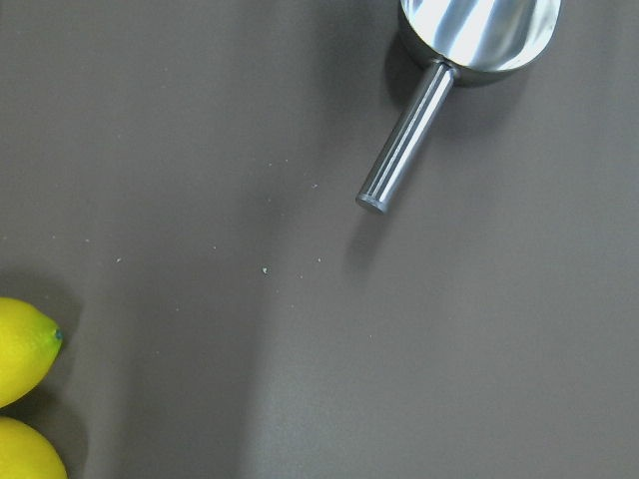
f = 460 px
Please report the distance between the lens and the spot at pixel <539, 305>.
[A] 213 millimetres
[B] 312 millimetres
B
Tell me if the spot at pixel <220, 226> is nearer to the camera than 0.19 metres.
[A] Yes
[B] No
B
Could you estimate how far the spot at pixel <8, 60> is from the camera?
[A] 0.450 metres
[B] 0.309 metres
B
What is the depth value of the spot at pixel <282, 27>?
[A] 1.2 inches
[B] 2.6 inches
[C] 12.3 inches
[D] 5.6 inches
C
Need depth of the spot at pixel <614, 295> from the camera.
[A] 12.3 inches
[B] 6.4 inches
A
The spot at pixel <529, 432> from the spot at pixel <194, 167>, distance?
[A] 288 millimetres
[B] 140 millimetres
A
